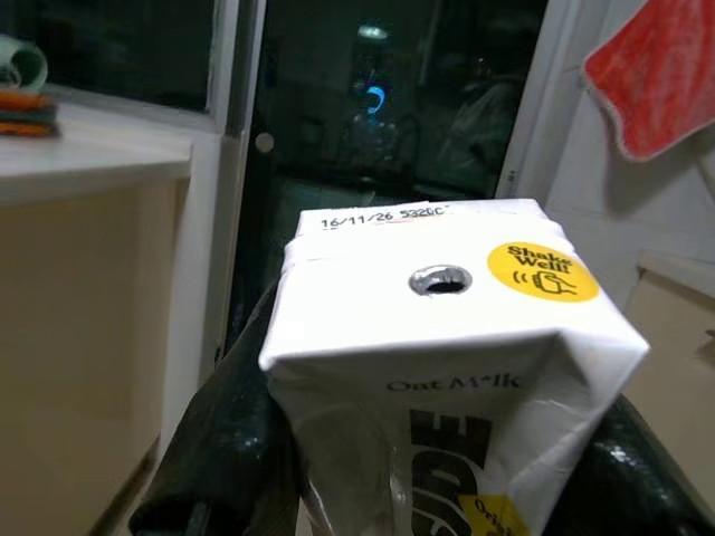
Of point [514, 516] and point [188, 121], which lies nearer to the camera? Point [514, 516], it seems.
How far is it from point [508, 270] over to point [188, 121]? Estimated: 38.7 inches.
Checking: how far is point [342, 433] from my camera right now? About 2.4 inches from the camera.
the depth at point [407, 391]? About 2.3 inches from the camera.
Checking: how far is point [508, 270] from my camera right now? About 2.4 inches from the camera.
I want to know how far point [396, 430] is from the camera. About 2.4 inches.
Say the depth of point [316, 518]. That's 2.9 inches.
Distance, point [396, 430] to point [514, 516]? My estimate is 0.8 inches.
